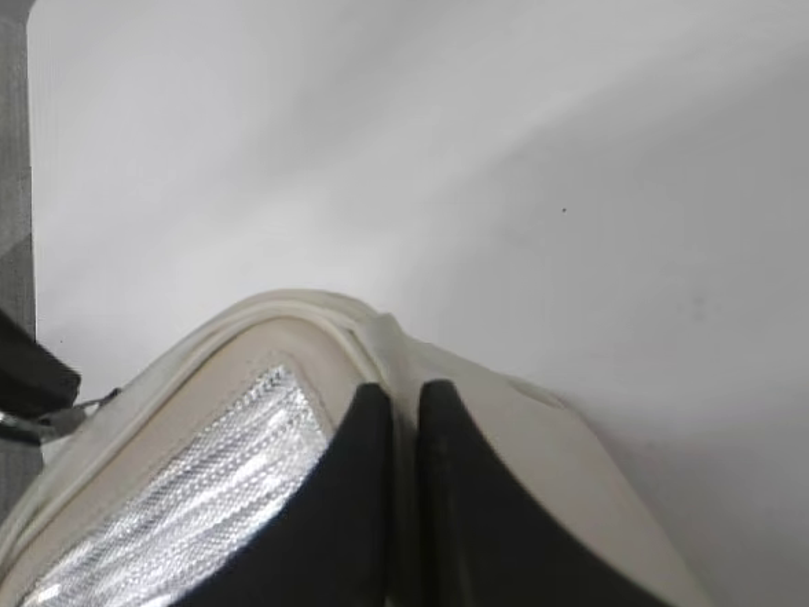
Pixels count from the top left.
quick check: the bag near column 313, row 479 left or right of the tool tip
left
